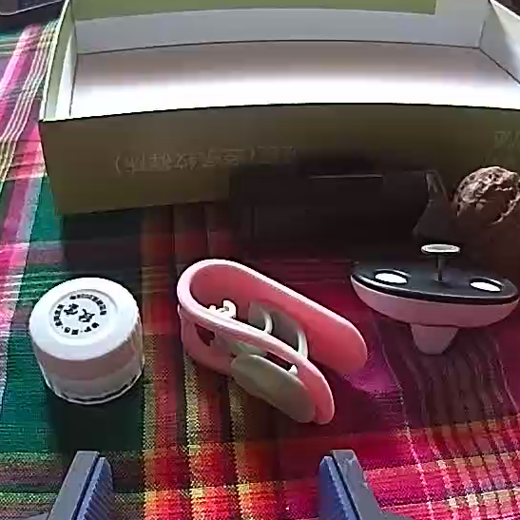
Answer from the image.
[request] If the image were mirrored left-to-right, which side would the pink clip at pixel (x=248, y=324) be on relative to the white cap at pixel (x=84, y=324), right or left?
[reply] left
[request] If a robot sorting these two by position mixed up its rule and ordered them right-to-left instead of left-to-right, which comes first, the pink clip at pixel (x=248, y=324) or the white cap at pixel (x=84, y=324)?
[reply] the pink clip
